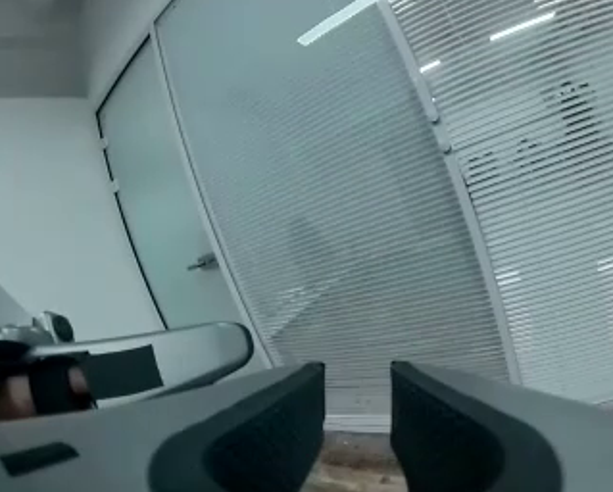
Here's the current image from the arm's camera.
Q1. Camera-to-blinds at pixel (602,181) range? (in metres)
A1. 0.603

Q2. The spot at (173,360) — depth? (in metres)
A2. 0.120

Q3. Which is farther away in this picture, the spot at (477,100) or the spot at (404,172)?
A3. spot at (404,172)

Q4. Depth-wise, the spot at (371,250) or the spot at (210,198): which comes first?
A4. spot at (371,250)

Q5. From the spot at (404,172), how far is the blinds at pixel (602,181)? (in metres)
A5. 0.662

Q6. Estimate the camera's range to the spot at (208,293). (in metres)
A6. 1.796

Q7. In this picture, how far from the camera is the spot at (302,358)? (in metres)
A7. 1.469

